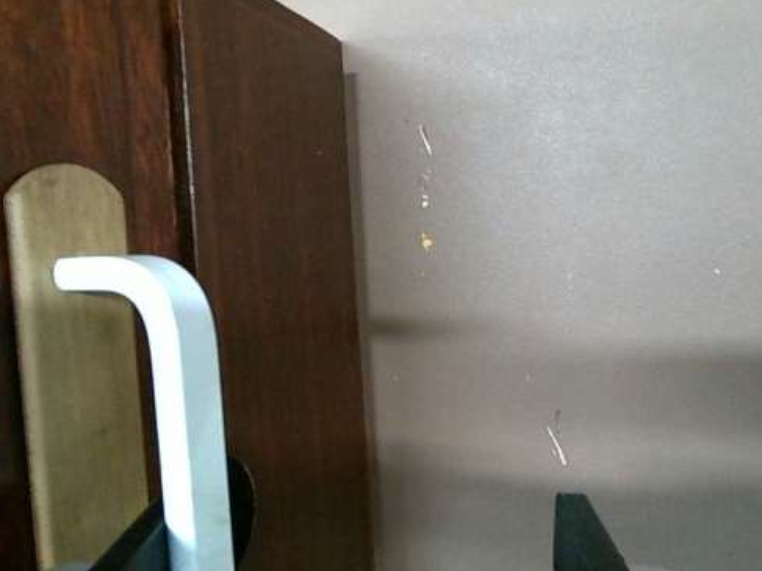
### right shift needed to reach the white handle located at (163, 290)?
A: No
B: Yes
A

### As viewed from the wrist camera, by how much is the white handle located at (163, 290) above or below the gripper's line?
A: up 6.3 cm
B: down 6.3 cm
A

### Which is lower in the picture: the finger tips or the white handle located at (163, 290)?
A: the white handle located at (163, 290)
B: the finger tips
B

